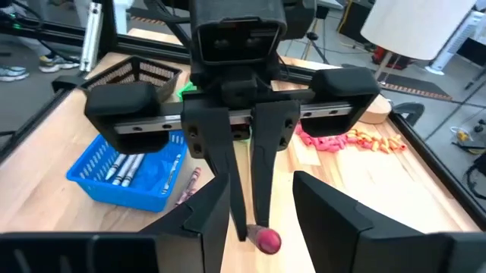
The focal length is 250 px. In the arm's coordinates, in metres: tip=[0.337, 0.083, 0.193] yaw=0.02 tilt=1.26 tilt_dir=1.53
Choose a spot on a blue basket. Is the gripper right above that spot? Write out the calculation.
Blue basket: at (140, 196)
Where the gripper would land: (245, 232)
Error right in the image ~ -0.095 m
Error up in the image ~ 0.102 m
Image right, in the arm's axes = (cos(yaw), sin(yaw)) = (cos(0.02), sin(0.02)) = (1.000, 0.020)
Image up, in the arm's axes = (-sin(yaw), cos(yaw)) = (-0.020, 1.000)
Move = error right * image right + error up * image up = -0.095 * (1.000, 0.020) + 0.102 * (-0.020, 1.000) = (-0.097, 0.100) m
Goal = tip + move = (0.337, 0.083) + (-0.097, 0.100) = (0.240, 0.183) m
Distance to move = sqrt((-0.097)**2 + 0.100**2) = 0.139 m
Lined up (within 0.02 m)? 0.139 >= 0.02, so no
